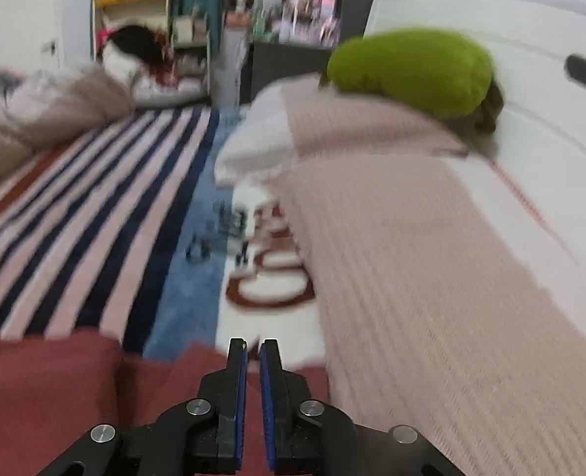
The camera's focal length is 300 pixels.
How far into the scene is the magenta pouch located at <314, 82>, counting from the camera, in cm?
No magenta pouch in this image
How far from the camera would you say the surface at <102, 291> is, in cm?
30.2 cm
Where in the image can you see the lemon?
Not in this picture
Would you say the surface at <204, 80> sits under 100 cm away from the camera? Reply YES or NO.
NO
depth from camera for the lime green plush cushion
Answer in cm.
44.6 cm
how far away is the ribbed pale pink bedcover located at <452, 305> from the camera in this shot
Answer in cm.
24.8 cm
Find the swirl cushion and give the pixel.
Not visible
